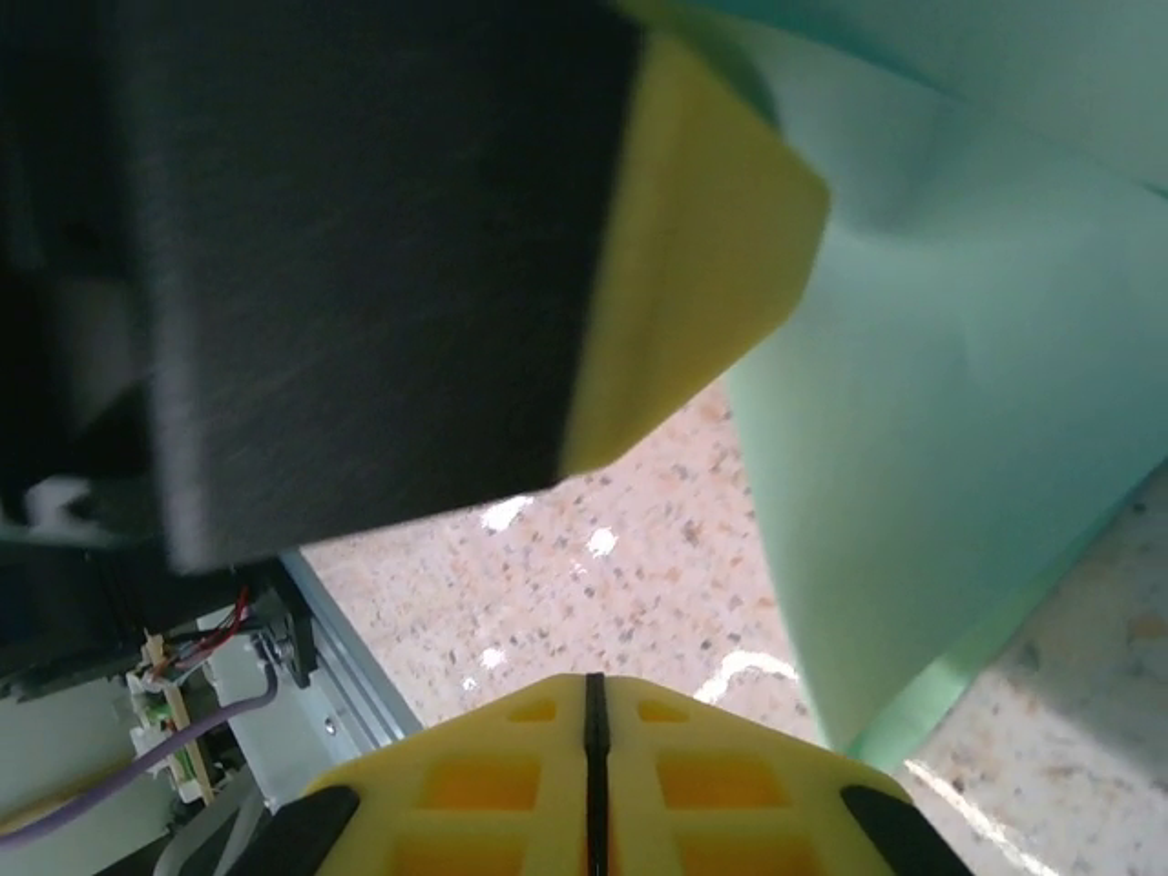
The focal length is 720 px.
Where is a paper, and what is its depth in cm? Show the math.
Pixel: (951, 409)
Edges: (940, 715), (956, 101)
Size in the image = sqrt((956 - 940)**2 + (715 - 101)**2) = 614 px
Physical size ~ 7.9 cm
Depth = focal length * physical size / size in the image = 720 * 7.9 / 614 = 9.3 cm
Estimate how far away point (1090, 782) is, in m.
0.085
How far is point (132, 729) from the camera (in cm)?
244.8
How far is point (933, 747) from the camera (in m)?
0.101
